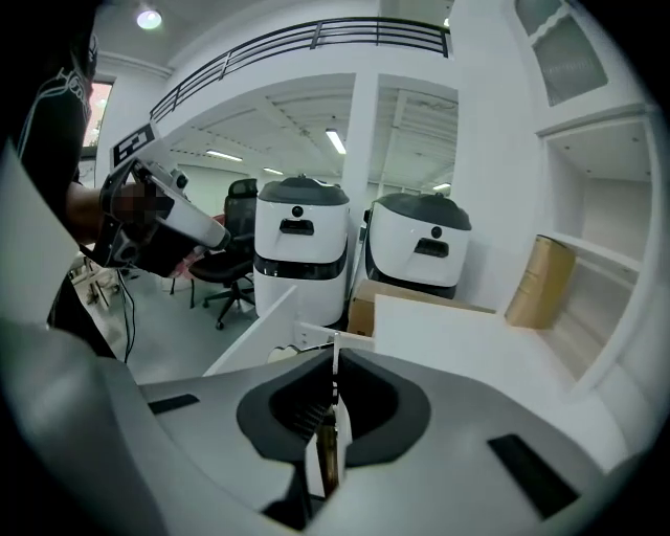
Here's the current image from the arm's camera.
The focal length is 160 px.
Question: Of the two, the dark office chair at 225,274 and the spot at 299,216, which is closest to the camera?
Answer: the spot at 299,216

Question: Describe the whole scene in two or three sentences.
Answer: This is a wide-angle view of a bright, mostly white indoor space, with part of a gripper in the foreground. Two white machines with grey tops stand in the middle, near a black office chair, and white shelving is on the right. On the left, a person in dark clothing is holding a device, and a black railing runs along an upper level.

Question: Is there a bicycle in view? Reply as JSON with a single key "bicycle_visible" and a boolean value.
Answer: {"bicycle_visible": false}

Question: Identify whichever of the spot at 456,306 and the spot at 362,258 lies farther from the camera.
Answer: the spot at 362,258

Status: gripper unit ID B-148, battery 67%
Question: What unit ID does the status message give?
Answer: B-148

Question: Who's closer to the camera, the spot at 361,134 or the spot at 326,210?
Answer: the spot at 326,210

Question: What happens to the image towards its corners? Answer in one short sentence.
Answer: The corners fade to black, as with a fisheye lens.

